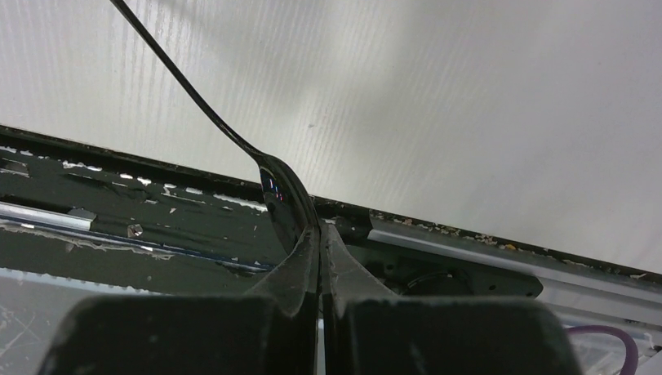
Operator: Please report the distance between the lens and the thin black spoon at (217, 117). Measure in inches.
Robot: Somewhere near 9 in.
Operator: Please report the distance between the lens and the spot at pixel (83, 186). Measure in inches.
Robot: Somewhere near 10 in.
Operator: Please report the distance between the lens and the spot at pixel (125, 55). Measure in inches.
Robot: Somewhere near 8 in.
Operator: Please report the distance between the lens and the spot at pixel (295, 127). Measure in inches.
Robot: Somewhere near 9 in.
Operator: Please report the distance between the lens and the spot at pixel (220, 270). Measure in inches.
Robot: Somewhere near 11 in.
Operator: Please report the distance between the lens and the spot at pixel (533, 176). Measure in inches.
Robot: Somewhere near 10 in.
